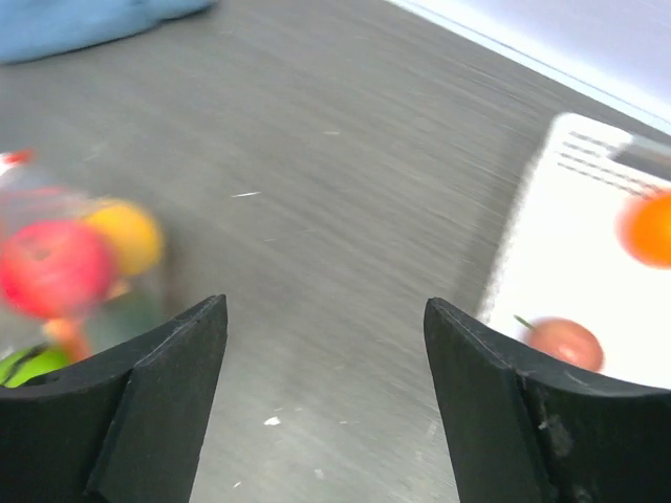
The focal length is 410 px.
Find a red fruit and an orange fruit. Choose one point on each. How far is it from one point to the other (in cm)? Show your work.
Red fruit: at (57, 264), depth ≈ 29.9 cm
Orange fruit: at (646, 225), depth ≈ 39.6 cm
Difference in the image plane ≈ 50.9 cm
Depth difference = 39.6 - 29.9 = 9.7 cm
Total distance = √(difference in the image plane² + depth difference²) = √(50.9² + 9.7²) = 51.8 cm
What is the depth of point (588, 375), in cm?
7.8
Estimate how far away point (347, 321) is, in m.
0.422
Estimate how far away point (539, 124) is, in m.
0.486
